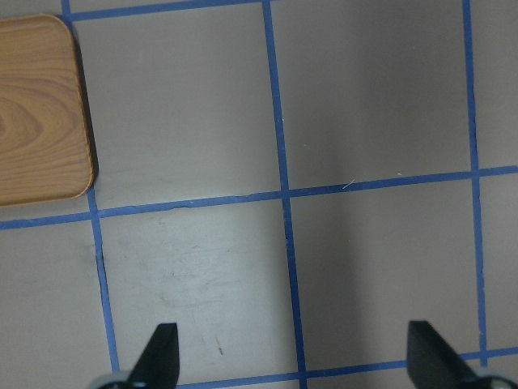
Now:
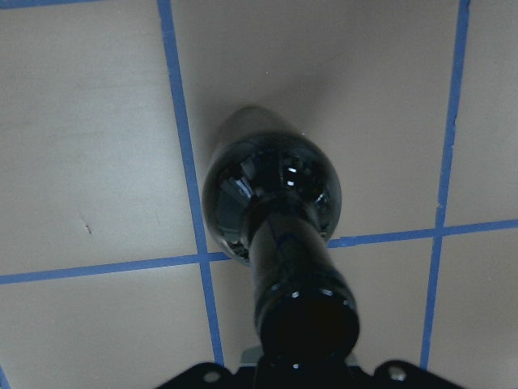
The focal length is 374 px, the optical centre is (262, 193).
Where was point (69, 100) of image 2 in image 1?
[220, 260]
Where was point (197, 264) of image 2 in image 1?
[297, 380]
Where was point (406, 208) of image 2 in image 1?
[455, 335]
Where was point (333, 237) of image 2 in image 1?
[401, 359]
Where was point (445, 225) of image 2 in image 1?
[488, 349]
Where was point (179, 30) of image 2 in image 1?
[294, 217]
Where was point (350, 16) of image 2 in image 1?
[402, 206]
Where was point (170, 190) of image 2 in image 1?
[281, 321]
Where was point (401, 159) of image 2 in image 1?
[447, 297]
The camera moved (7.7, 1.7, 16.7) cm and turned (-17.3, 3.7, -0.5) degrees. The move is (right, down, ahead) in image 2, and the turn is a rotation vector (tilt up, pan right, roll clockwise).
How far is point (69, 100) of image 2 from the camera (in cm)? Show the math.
Same point in image 1: (220, 260)
Lens distortion: small
Without the rotation = (220, 260) rotated by (17.3, -3.7, 0.5) degrees = (195, 146)
Parallax in x = 195 - 69 = 126 px
Pixels from centre = 195 - 262 = -67 px
Depth = (focal length · move right - pixels from centre · move ahead) / parallax = (374 · 7.7 - (-67) · 16.7) / 126 = (2879.8 - (-1118.9)) / 126 = 3998.7 / 126 = 31.7 cm
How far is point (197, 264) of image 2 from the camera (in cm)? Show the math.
Same point in image 1: (297, 380)
Lens distortion: small
Without the rotation = (297, 380) rotated by (17.3, -3.7, 0.5) degrees = (269, 254)
Parallax in x = 269 - 197 = 72 px
Pixels from centre = 269 - 262 = 7 px
Depth = (focal length · move right - pixels from centre · move ahead) / parallax = (374 · 7.7 - 7 · 16.7) / 72 = (2879.8 - 116.9) / 72 = 2762.9 / 72 = 38.4 cm
